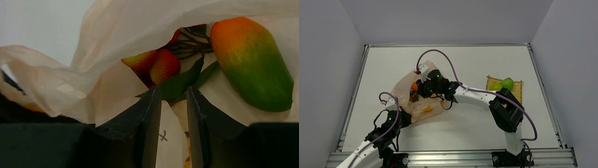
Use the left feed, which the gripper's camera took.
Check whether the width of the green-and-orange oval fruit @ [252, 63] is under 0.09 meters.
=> yep
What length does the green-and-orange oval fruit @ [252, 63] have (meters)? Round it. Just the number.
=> 0.10
